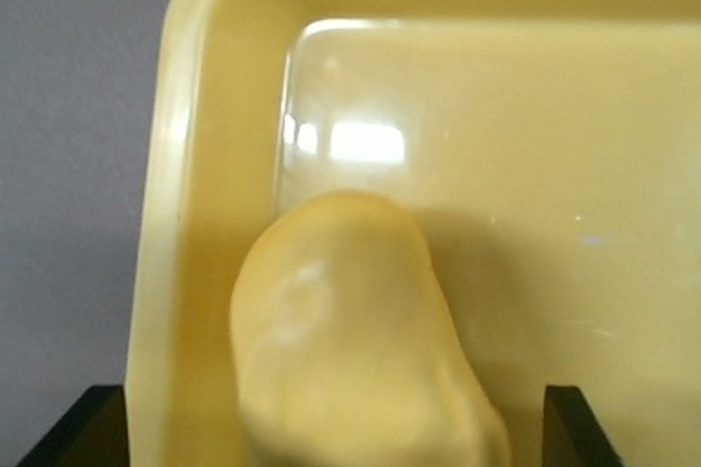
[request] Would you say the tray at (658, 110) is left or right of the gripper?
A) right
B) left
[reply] A
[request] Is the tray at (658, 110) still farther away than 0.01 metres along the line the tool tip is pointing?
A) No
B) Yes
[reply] B
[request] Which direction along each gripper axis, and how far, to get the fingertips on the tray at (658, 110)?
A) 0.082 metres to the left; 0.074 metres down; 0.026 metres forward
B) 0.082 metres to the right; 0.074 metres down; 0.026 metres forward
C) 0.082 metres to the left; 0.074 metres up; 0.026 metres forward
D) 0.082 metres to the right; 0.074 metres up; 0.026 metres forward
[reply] D
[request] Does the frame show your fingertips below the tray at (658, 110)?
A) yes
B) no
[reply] A
